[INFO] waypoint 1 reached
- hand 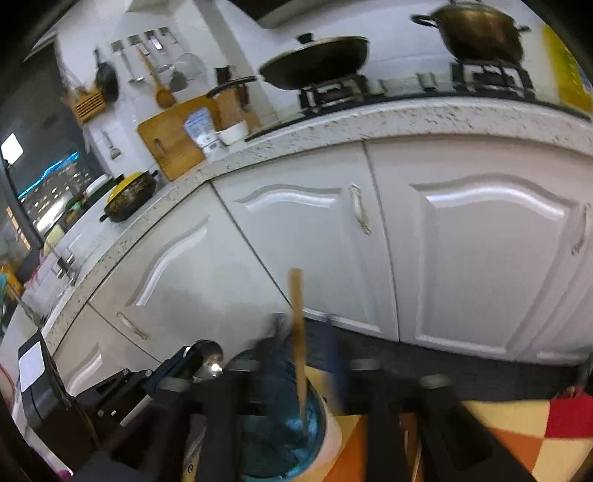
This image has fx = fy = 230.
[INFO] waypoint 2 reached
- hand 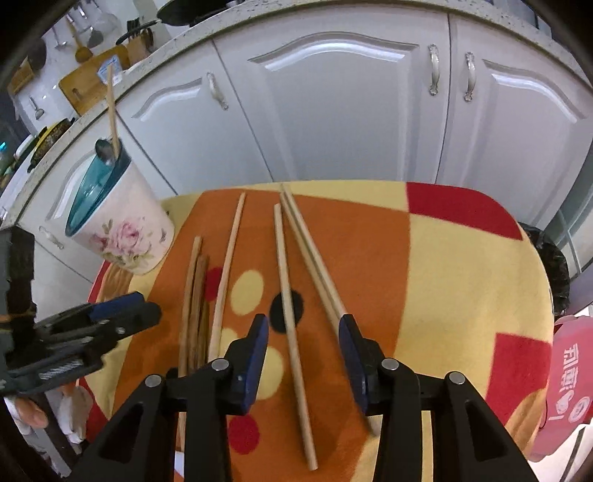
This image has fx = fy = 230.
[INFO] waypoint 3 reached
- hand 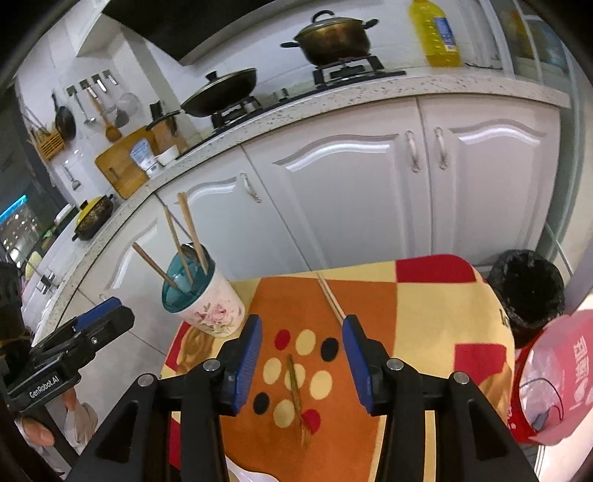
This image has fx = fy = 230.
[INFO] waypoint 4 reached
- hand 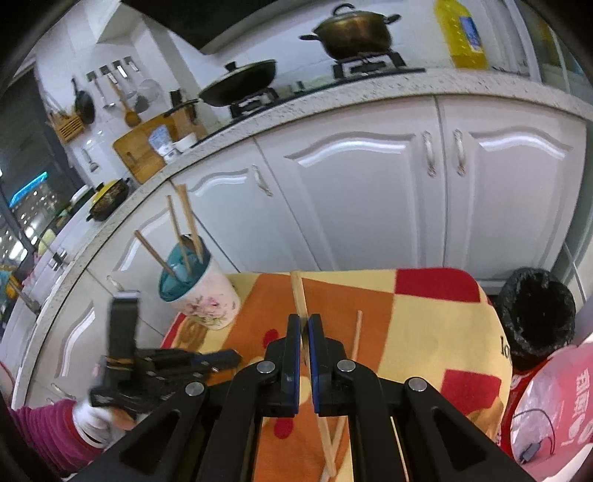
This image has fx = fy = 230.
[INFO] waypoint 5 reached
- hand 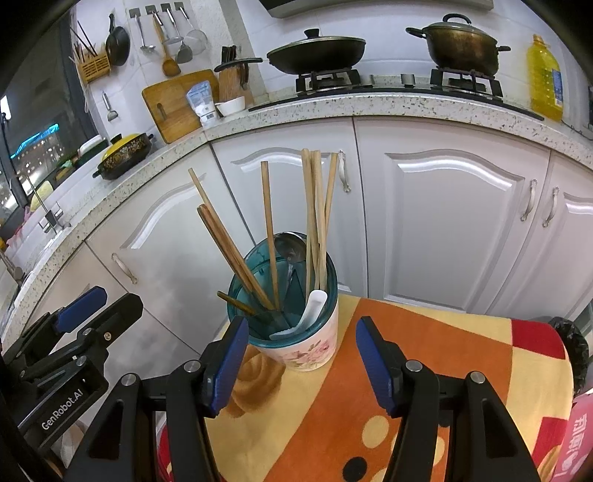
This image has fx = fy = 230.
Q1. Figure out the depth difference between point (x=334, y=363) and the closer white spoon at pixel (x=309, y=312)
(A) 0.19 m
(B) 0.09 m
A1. (B)

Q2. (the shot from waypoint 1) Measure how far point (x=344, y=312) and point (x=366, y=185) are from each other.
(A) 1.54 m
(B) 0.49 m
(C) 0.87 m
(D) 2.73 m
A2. (B)

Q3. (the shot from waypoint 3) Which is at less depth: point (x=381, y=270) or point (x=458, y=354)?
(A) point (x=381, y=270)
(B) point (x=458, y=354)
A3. (B)

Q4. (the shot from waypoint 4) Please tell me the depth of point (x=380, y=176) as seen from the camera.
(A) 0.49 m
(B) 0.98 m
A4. (A)

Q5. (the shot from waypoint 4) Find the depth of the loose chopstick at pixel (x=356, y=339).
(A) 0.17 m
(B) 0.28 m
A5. (B)

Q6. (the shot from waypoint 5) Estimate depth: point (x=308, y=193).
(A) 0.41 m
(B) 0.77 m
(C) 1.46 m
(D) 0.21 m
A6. (D)

